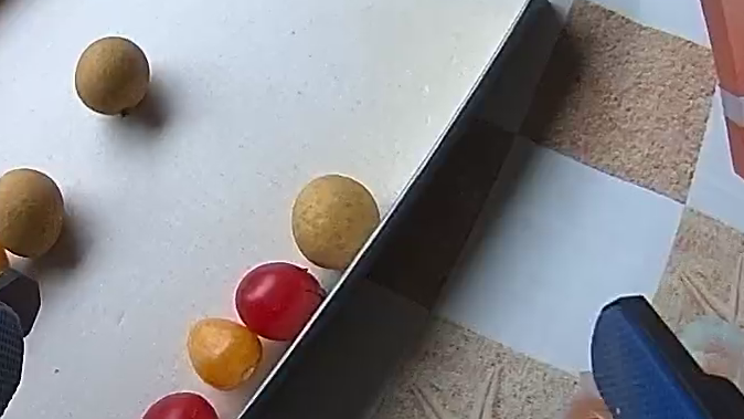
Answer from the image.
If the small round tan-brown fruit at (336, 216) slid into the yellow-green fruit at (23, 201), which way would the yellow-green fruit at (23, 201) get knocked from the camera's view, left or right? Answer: left
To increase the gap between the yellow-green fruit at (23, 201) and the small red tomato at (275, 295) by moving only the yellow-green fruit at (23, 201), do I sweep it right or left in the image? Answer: left
